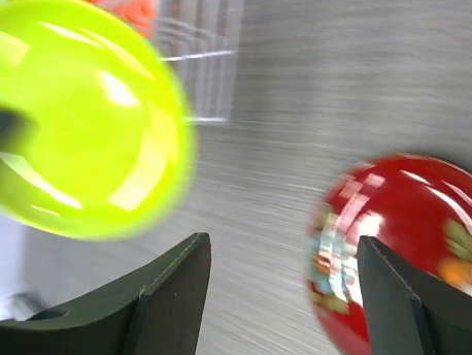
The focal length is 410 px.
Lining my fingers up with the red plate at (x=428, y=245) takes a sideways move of 9.4 centimeters to the right.
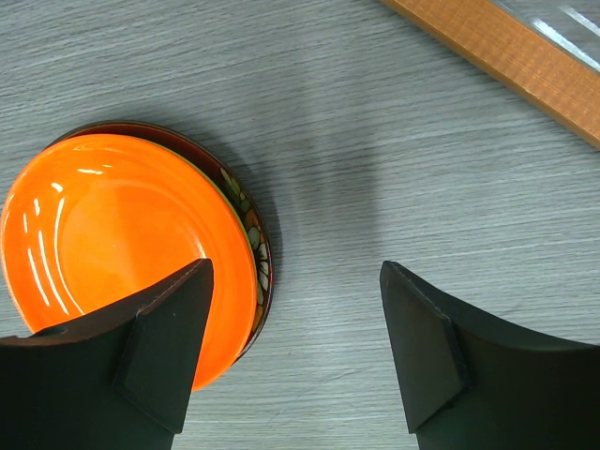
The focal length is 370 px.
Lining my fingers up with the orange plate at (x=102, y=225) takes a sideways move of 10.9 centimeters to the left.
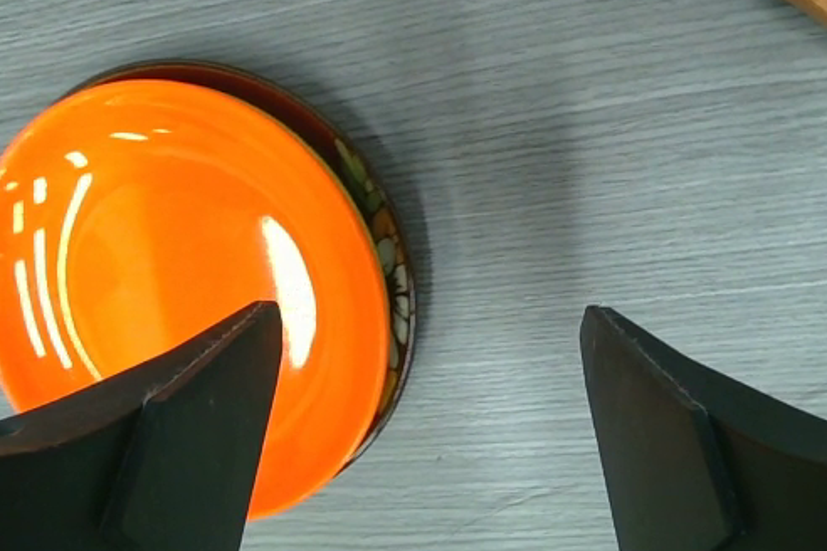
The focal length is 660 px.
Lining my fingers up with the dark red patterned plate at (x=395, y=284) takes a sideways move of 1.1 centimeters to the left.
